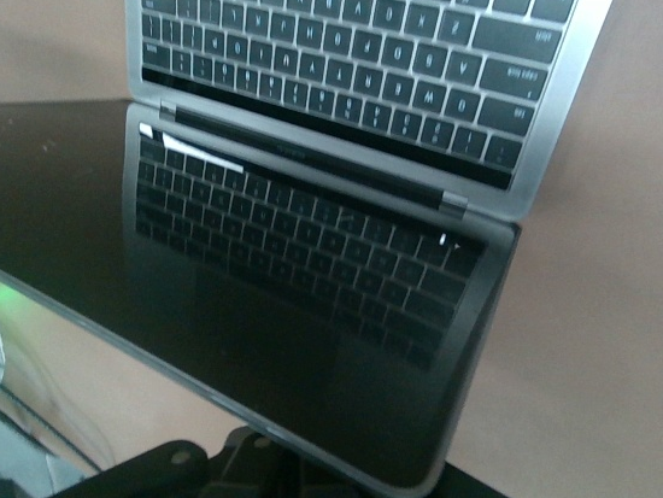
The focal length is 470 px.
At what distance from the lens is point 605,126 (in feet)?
0.76

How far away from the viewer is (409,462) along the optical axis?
0.329 feet

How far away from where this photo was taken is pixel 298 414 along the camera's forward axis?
107 millimetres

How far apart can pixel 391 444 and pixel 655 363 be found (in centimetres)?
23.5

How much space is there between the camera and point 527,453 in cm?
32.5

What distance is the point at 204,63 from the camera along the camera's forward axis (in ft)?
1.04

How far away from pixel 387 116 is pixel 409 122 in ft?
0.04

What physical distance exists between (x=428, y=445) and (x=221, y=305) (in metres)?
0.07

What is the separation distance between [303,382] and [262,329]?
0.02 meters

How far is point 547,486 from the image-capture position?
32.7 centimetres

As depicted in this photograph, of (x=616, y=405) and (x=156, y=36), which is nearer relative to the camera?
(x=616, y=405)

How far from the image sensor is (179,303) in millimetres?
137

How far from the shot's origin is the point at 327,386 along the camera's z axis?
0.12 metres

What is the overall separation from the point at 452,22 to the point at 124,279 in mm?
202

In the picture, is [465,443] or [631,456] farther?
[465,443]

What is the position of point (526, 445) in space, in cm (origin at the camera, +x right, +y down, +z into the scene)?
(13.5, 13.6, 32.3)

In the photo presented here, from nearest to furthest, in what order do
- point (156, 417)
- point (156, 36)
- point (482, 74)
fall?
1. point (482, 74)
2. point (156, 36)
3. point (156, 417)

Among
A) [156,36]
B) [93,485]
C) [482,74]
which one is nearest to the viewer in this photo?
[93,485]

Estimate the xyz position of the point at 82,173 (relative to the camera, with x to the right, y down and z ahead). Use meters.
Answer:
(-0.112, -0.034, 0.209)

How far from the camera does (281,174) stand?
26.5cm

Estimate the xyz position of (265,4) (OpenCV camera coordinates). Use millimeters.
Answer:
(-40, -149, 279)

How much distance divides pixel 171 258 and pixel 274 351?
0.185 ft

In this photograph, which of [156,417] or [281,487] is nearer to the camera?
[281,487]
